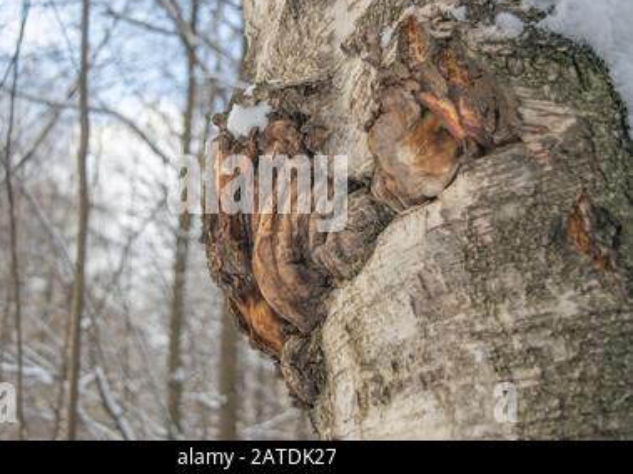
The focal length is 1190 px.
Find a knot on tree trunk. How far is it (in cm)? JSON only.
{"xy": [433, 117], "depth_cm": 82.2}
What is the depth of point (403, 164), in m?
0.831
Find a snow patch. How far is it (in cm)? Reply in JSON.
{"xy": [248, 119], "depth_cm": 93.5}
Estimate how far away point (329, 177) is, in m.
0.893
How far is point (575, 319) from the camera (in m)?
0.743
